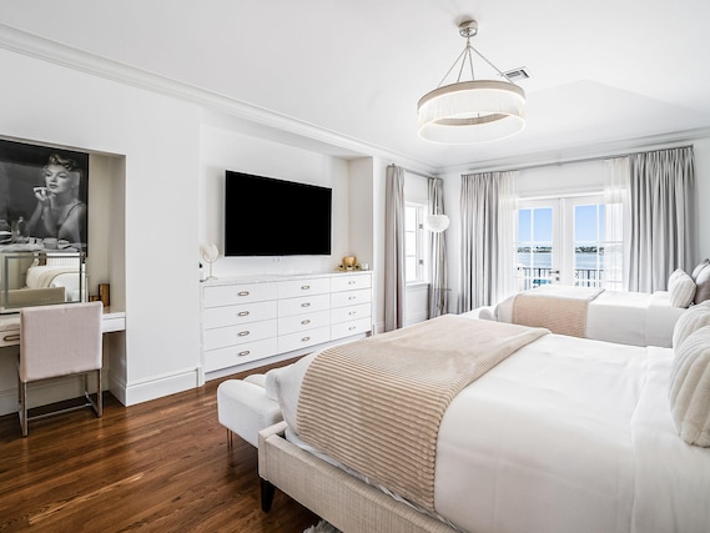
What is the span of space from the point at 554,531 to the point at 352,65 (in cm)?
292

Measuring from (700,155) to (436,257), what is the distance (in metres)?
3.34

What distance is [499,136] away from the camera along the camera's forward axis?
262 cm

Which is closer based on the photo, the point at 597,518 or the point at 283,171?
the point at 597,518

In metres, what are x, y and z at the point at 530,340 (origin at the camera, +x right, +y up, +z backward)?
(1.03, -0.43, -2.23)

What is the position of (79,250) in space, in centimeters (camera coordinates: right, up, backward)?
(-218, 13, -296)

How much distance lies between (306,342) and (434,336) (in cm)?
235

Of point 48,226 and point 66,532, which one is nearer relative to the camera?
point 66,532

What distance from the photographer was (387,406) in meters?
1.38

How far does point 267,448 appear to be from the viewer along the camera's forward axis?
67.4 inches

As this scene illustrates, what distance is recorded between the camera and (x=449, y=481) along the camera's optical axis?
1.20 m

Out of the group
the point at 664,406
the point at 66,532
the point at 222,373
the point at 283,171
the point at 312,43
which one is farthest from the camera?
the point at 283,171

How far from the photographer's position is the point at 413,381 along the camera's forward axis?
1.46 metres

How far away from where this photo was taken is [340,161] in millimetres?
5173

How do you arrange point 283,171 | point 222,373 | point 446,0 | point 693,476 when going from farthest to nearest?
1. point 283,171
2. point 222,373
3. point 446,0
4. point 693,476

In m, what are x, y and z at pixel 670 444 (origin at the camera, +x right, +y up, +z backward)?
(0.86, -0.49, -1.05)

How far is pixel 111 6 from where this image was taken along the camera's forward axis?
2.11 m

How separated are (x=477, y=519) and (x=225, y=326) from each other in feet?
9.38

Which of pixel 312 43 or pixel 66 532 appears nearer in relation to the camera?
pixel 66 532

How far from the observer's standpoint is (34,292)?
2.74 m

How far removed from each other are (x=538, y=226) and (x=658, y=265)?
4.87ft

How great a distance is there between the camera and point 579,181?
509cm

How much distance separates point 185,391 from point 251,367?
29.3 inches
